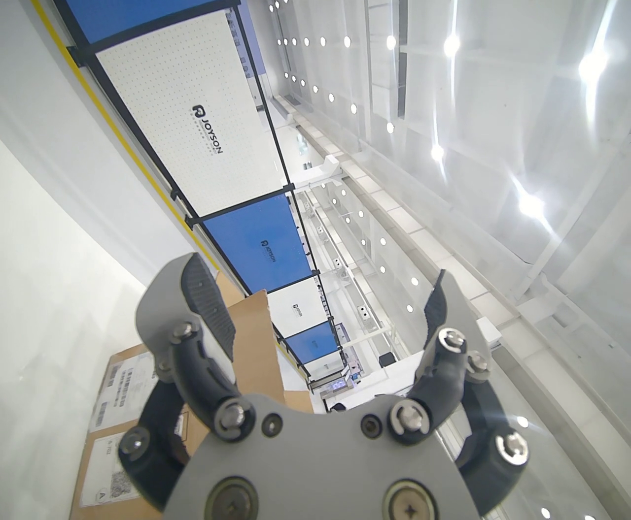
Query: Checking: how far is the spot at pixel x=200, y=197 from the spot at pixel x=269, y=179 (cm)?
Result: 71.1 cm
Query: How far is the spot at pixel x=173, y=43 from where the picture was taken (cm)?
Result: 153.9 cm
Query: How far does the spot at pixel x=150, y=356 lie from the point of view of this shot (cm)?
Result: 33.8 cm
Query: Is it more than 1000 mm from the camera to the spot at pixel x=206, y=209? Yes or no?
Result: yes
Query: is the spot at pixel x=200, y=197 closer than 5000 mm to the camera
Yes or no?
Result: yes
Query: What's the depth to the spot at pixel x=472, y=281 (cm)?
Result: 575.0 cm
